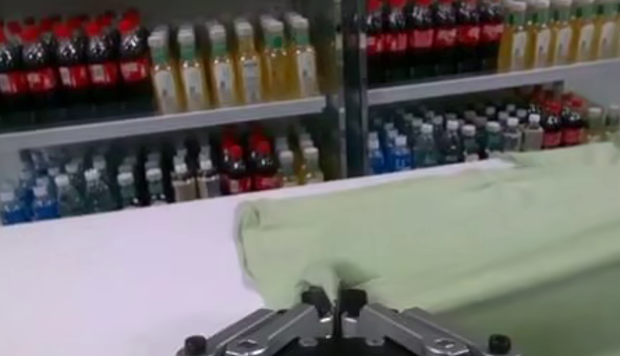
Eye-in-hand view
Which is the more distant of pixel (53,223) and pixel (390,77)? pixel (390,77)
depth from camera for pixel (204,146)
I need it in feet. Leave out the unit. 4.4
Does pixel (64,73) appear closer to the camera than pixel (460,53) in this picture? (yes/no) Yes.
